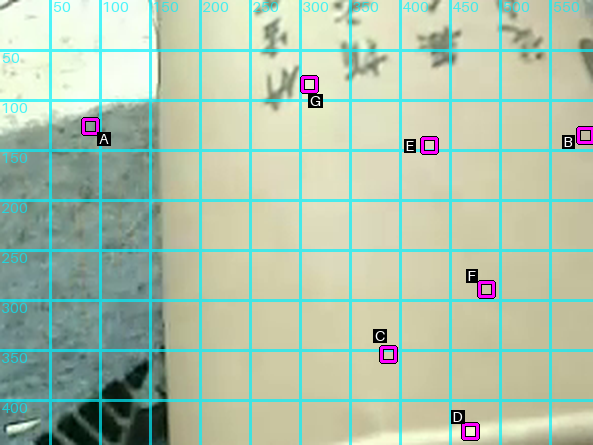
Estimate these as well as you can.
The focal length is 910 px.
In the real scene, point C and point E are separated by 1 inch, point to point.
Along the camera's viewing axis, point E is 4 inches out.
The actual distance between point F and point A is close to 13 inches.
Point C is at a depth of 3 inches.
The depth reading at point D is 3 inches.
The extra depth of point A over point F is 12 inches.
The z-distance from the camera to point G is 4 inches.
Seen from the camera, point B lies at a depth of 4 inches.
